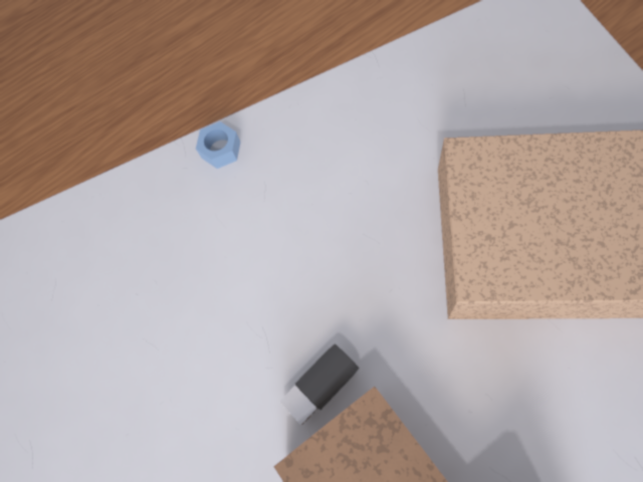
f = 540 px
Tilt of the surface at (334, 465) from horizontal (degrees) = 0
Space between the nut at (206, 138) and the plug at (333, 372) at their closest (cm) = 14
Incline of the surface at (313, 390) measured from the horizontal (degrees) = 2
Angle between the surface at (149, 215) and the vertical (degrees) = 90
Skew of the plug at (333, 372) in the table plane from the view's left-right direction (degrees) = 45
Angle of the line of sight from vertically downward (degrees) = 21
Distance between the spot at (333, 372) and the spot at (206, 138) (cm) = 18
